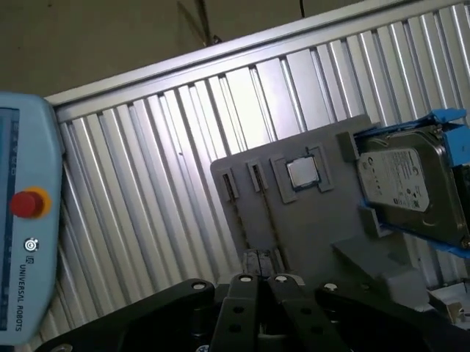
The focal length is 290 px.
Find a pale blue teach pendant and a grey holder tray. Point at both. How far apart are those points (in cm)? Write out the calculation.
Pale blue teach pendant: at (23, 242), depth ≈ 33.3 cm
Grey holder tray: at (308, 227), depth ≈ 36.1 cm
Difference in the image plane ≈ 33.8 cm
Depth difference = 36.1 - 33.3 = 2.8 cm
Straight-line distance = sqrt(difference in the image plane^2 + depth difference^2) = sqrt(33.8^2 + 2.8^2) = 33.9 cm
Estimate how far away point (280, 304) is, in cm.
9.8
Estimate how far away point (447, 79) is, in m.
0.361
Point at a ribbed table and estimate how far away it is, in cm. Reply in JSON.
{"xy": [146, 183], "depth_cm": 36.4}
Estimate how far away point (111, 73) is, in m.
1.138
